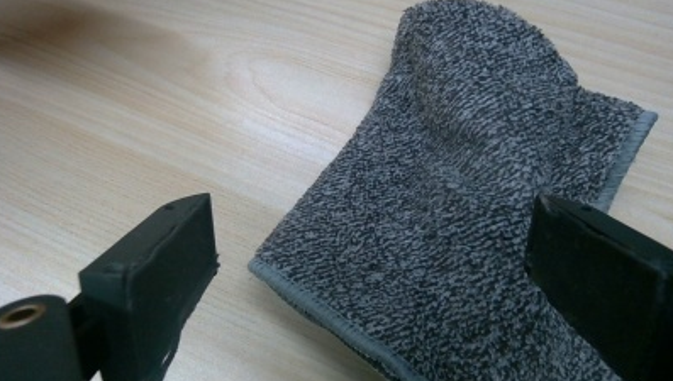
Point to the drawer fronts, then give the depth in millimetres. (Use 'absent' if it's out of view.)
absent
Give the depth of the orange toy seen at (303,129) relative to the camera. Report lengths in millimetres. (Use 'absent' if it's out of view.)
absent
